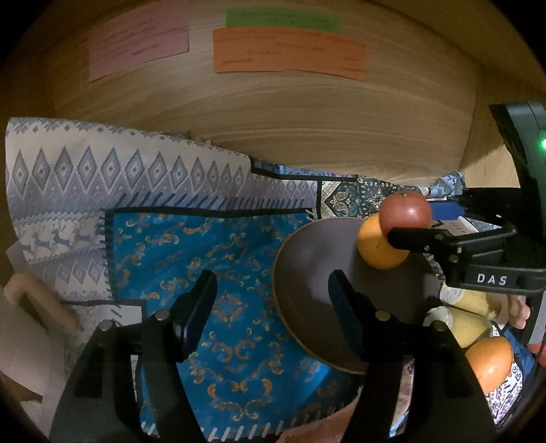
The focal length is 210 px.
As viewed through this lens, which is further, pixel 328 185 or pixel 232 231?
pixel 328 185

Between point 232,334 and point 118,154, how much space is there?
16.9 centimetres

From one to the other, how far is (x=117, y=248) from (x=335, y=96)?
30.3 cm

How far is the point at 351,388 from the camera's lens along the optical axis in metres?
0.123

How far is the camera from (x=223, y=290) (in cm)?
19.8

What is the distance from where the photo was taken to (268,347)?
0.159m

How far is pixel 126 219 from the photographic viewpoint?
0.132 m

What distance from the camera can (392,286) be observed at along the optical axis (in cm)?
20.0

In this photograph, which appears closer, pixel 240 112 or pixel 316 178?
pixel 240 112

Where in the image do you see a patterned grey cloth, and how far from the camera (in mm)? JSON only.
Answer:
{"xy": [102, 191], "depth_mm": 103}

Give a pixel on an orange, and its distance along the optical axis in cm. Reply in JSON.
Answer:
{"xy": [377, 245], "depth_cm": 18.8}

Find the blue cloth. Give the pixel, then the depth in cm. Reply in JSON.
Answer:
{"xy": [218, 259], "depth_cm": 22.0}

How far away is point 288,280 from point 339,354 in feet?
0.281

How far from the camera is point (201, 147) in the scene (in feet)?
0.518

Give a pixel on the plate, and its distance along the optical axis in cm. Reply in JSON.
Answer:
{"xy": [307, 259], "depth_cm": 22.4}

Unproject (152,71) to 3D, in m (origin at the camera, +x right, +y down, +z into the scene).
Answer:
(-0.146, -0.179, 0.174)

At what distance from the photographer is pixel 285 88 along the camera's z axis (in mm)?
225

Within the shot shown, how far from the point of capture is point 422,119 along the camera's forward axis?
0.267 meters

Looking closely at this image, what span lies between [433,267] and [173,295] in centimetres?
31.8

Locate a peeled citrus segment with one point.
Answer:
(328, 423)

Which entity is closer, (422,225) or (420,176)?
(422,225)

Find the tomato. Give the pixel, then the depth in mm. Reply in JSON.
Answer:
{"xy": [404, 213], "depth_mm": 140}

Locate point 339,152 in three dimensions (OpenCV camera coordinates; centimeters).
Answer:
(10.0, -10.1, 29.3)
